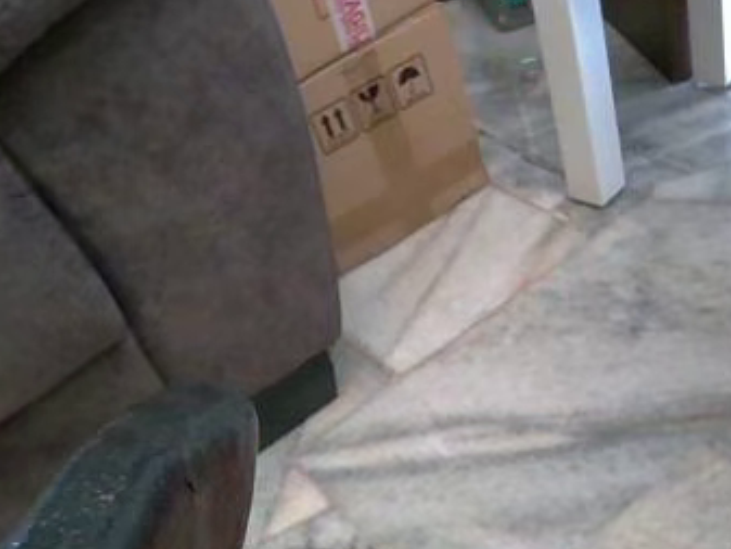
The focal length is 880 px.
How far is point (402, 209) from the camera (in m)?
1.056
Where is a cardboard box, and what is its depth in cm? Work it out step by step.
Location: (389, 109)
Opposite edges: (371, 43), (414, 229)
Span in the image = sqrt((414 - 371)**2 + (229 - 43)**2) = 191 px
True span ~ 22.5 cm
Depth = focal length * true span / span in the image = 880 * 22.5 / 191 = 103.7 cm
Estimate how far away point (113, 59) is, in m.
0.616
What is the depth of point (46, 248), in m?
0.635
